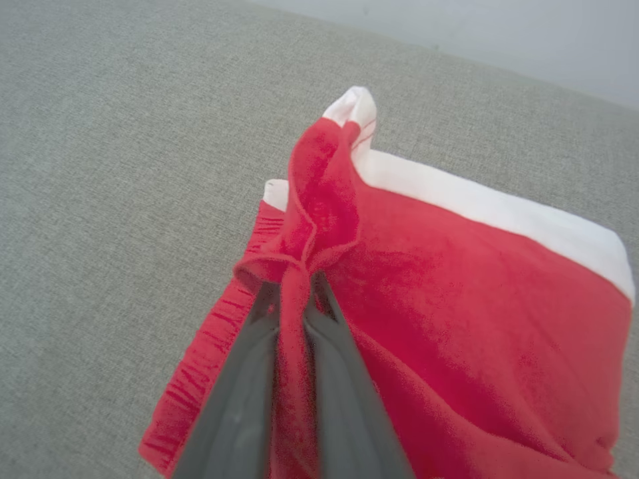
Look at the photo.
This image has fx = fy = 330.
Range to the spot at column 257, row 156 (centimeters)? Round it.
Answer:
Approx. 19 centimeters
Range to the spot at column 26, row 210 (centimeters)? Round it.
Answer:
Approx. 18 centimeters
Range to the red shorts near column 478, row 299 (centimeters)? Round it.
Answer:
Approx. 14 centimeters
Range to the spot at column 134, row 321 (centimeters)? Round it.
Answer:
Approx. 15 centimeters
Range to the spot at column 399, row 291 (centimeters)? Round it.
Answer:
Approx. 14 centimeters
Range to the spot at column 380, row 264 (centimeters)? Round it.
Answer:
Approx. 15 centimeters
